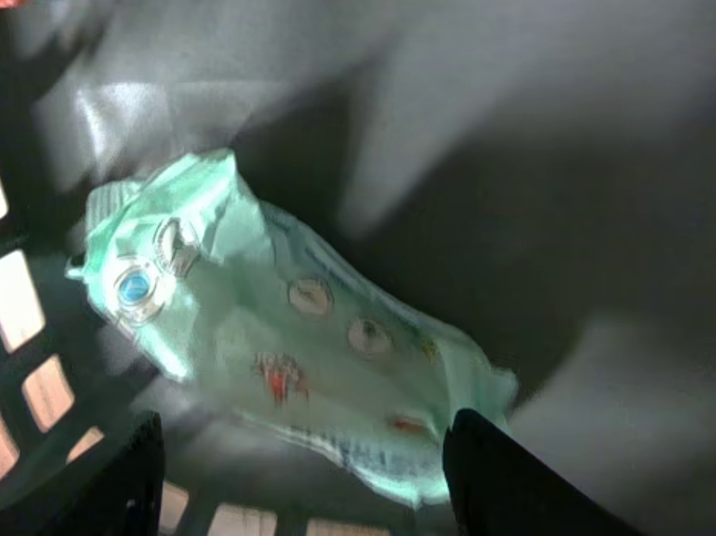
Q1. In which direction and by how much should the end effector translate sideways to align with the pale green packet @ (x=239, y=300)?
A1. 1.2cm left.

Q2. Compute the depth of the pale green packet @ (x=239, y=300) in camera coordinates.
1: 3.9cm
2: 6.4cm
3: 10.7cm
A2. 3

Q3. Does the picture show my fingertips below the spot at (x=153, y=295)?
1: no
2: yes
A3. 2

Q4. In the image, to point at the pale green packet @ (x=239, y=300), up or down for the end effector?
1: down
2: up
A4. 2

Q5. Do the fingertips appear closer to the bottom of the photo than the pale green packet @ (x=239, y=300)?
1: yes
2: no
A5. 1

